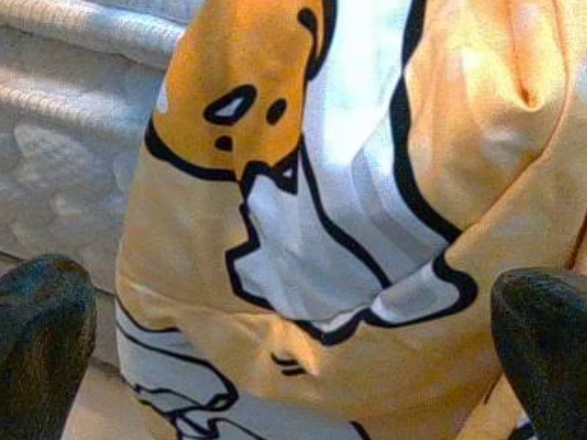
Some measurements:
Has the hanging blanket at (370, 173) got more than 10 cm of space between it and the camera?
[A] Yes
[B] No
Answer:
[A] Yes
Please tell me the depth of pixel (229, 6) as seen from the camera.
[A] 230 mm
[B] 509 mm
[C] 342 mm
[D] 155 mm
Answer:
[A] 230 mm
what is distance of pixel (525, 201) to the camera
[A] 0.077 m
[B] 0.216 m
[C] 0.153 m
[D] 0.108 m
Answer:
[C] 0.153 m
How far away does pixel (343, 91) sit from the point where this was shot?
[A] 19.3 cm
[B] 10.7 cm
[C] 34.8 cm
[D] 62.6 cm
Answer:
[A] 19.3 cm
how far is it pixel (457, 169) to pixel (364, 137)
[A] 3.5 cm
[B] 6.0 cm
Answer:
[A] 3.5 cm
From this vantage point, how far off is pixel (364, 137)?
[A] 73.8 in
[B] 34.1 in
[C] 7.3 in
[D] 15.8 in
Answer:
[C] 7.3 in
